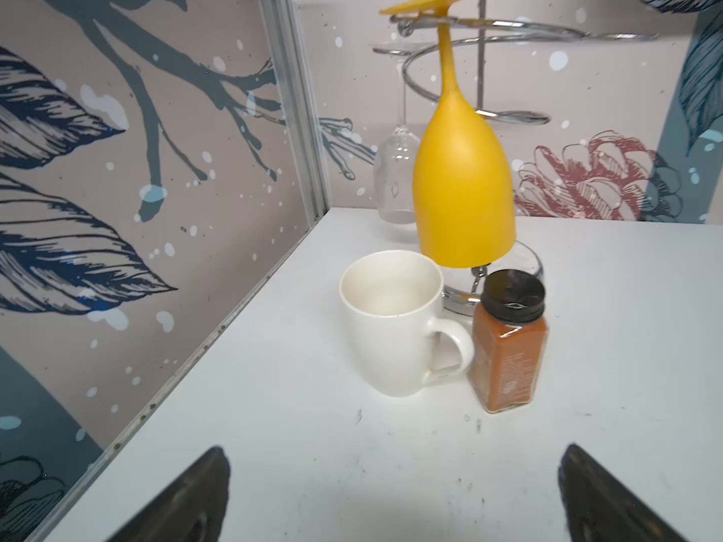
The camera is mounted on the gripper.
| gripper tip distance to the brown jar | 15.8 cm |
